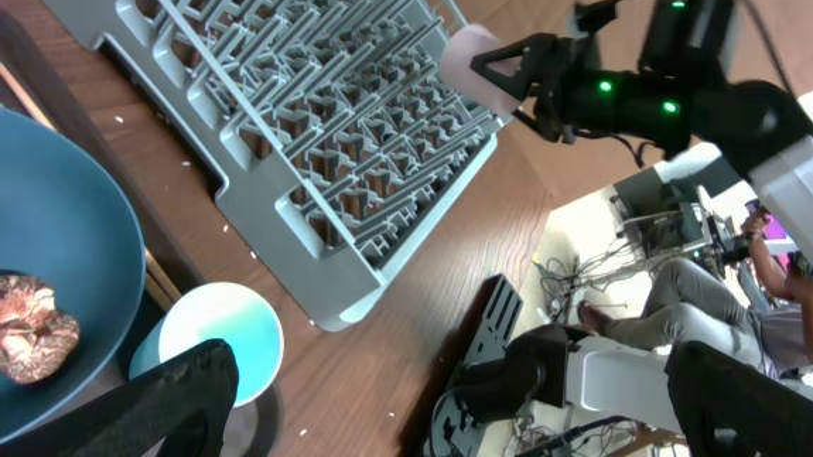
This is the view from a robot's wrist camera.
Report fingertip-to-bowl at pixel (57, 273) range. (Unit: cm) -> About 33.3 centimetres.
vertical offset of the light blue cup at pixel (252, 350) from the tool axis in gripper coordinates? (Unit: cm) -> Down: 15.8 centimetres.
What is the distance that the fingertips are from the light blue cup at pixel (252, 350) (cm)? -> About 27.0 centimetres.
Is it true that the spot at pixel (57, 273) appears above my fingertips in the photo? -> Yes.
